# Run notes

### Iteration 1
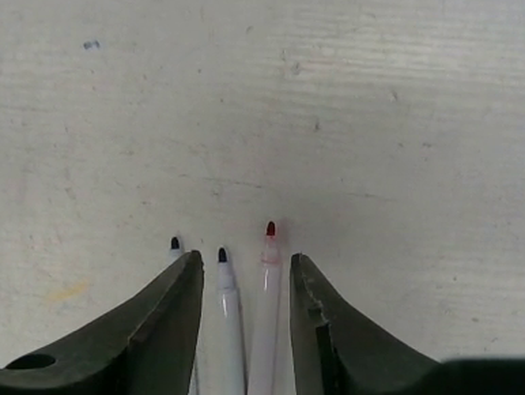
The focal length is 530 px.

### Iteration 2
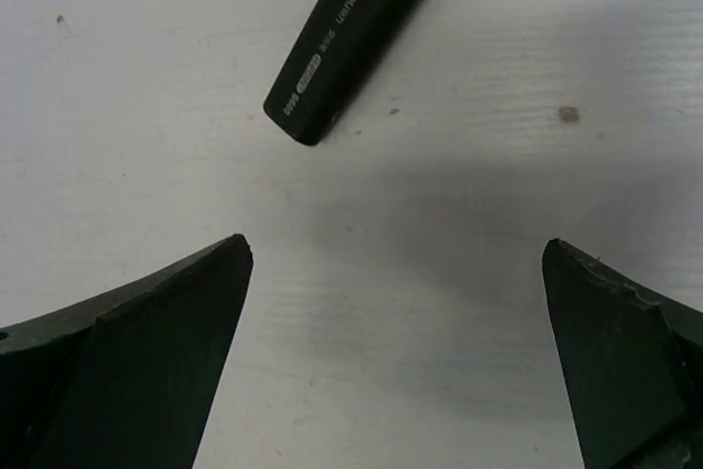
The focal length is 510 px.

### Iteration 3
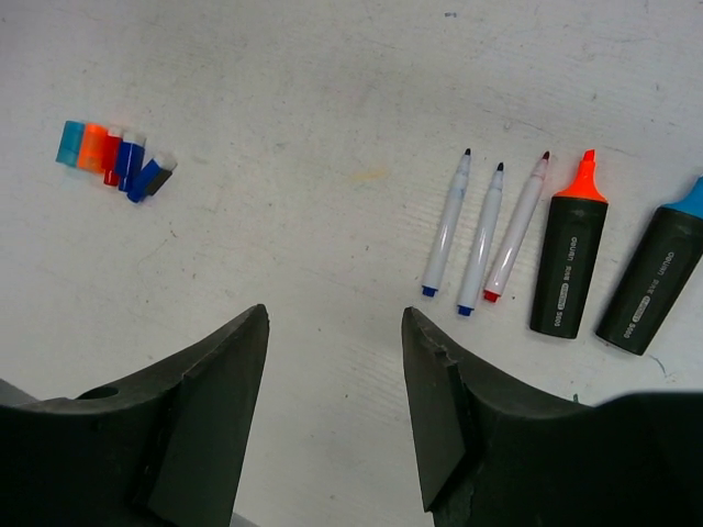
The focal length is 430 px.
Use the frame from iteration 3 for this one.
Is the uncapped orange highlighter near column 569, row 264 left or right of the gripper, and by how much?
0.118 metres to the right or so.
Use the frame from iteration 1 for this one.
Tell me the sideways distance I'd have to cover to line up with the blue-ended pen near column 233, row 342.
Probably 0.008 metres to the left.
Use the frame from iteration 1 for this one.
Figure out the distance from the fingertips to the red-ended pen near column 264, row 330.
Something like 0.076 metres.
